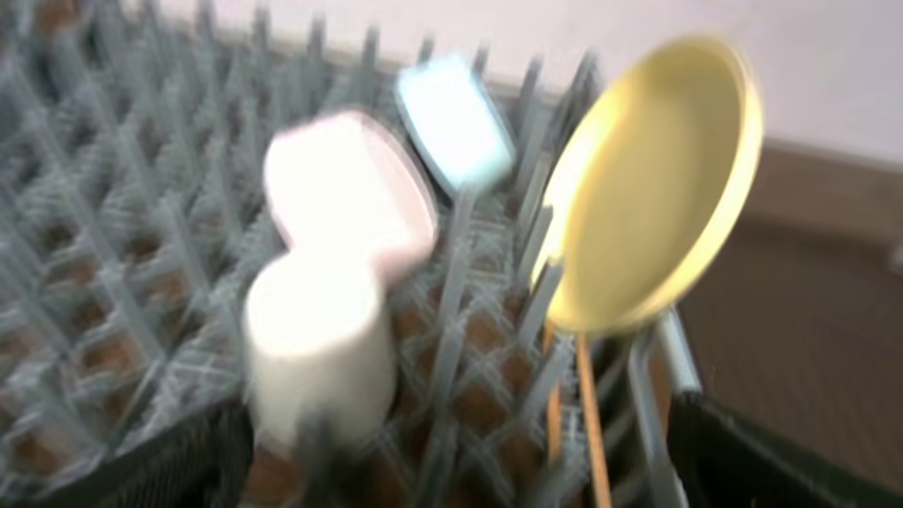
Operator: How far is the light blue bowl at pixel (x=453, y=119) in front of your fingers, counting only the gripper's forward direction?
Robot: 25.9 cm along the approach axis.
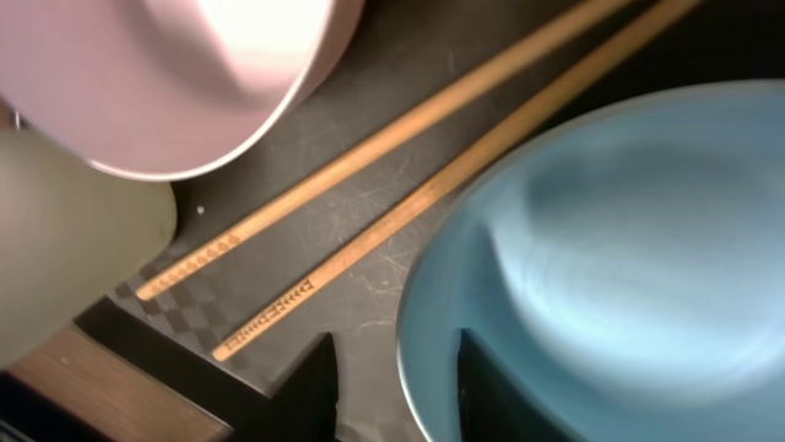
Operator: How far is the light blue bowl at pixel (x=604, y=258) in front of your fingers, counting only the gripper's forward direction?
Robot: 3.2 cm along the approach axis.
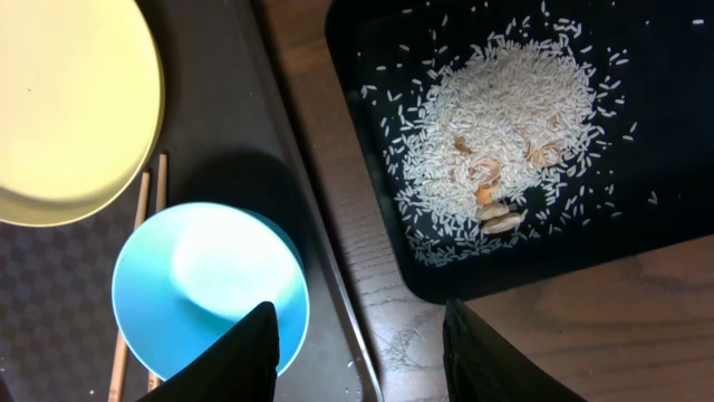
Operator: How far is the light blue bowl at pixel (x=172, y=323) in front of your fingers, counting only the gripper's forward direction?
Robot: 11.6 cm along the approach axis.
